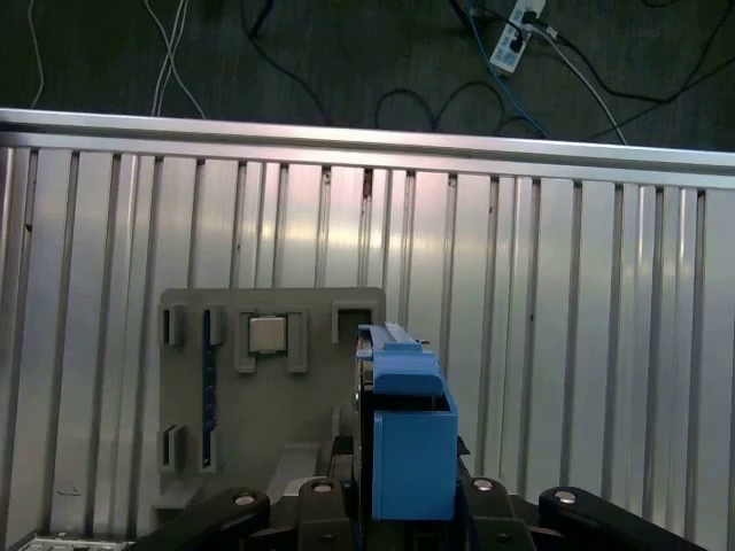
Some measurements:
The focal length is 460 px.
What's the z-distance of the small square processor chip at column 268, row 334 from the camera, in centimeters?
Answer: 40.8 cm.
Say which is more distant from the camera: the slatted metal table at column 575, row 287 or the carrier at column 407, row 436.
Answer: The slatted metal table.
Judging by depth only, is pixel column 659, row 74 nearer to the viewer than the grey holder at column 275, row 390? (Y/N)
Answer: N.
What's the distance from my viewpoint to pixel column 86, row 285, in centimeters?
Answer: 42.6 cm.
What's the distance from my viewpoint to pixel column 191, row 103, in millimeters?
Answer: 1286 mm.
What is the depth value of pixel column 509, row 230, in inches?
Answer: 17.0 in.
